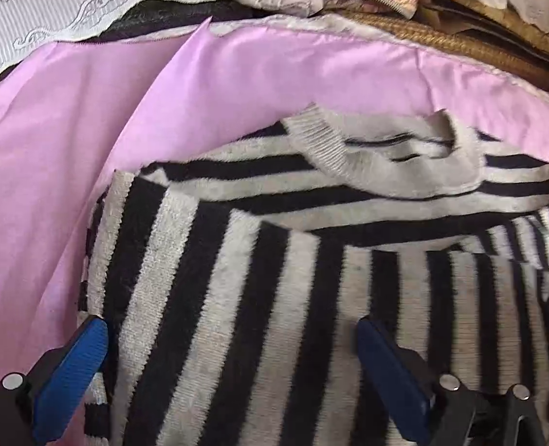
[request] If you measured straight from the spot at (228,264) to the spot at (389,388) with a ruler, what would you get? Measure in cm.
[reply] Roughly 7.8 centimetres
[request] which of the spot at (41,255) and the spot at (389,388) does the camera see from farther away
[reply] The spot at (41,255)
[request] Tell me: the spot at (415,154) or the spot at (228,264), which is nearer the camera?
[reply] The spot at (228,264)
[request] Give me the range from the camera to the spot at (9,287). Measure in cm.
[reply] Roughly 12.2 centimetres
